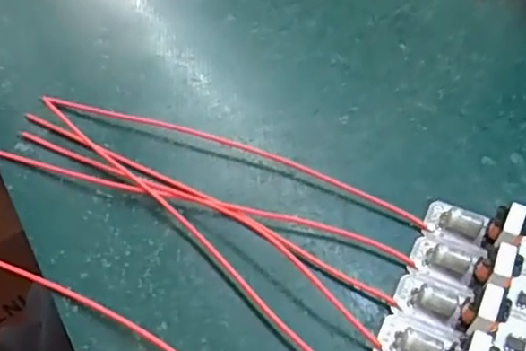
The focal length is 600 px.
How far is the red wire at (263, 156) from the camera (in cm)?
20.7
